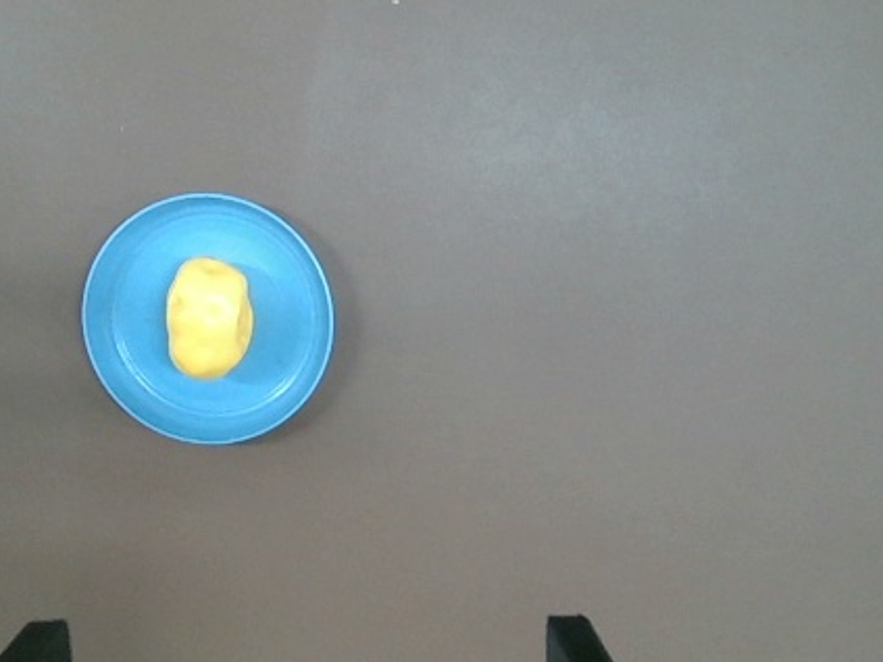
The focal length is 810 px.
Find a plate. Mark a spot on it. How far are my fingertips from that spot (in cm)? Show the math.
Where the fingertips would meet: at (310, 631), depth ≈ 16.4 cm
Plate: at (240, 406), depth ≈ 65.7 cm
Forward = object depth − fingertip depth = 65.7 − 16.4 = 49.3 cm
Right of the fingertips ≈ -8.9 cm
Down from the fingertips ≈ -0.4 cm
Straight-line distance = √(forward² + right² + down²) = √(49.3² + (-8.9)² + (-0.4)²) = 50.1 cm
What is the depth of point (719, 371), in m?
0.648
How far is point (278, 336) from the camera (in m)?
0.649
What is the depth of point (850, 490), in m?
0.660
